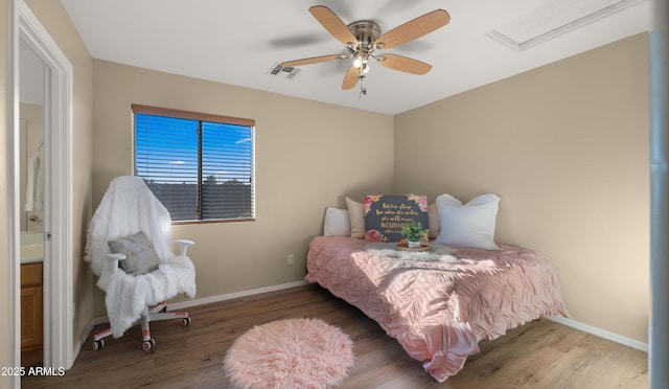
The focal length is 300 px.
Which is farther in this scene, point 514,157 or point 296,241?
point 296,241

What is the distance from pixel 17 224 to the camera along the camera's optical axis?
138 centimetres

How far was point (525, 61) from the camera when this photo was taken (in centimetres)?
271

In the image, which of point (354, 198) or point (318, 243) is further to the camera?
point (354, 198)

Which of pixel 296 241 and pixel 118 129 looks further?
pixel 296 241

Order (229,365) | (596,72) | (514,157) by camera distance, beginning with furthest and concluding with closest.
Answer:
(514,157) → (596,72) → (229,365)

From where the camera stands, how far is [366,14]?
204cm

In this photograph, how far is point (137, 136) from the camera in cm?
287

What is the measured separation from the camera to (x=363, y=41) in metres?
2.18

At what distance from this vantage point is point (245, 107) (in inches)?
131

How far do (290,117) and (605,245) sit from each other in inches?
126

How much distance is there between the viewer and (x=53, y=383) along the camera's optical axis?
190 centimetres

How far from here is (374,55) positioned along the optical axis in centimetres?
223

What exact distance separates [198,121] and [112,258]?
1528mm

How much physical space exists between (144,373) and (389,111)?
381cm

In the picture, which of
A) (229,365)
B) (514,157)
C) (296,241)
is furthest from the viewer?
(296,241)

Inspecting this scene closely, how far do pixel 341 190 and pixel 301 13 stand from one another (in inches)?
90.3

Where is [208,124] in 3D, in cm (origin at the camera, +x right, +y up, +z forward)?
(-132, 73, 319)

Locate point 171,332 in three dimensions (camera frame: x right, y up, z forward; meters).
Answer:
(-1.36, -1.15, 2.55)

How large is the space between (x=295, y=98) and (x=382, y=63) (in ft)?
5.18

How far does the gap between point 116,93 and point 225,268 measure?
192 cm

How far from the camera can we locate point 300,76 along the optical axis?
3.04 meters

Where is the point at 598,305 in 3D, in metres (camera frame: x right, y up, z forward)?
(2.15, -0.91, 2.48)
